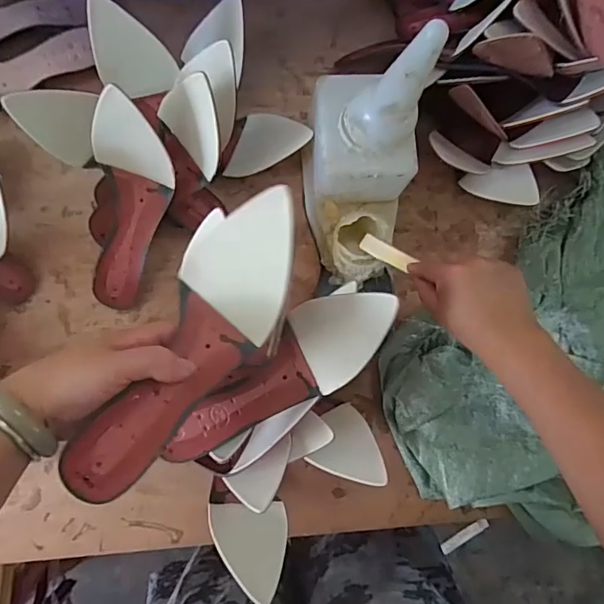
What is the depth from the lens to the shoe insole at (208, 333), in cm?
34.8
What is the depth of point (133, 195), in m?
0.48
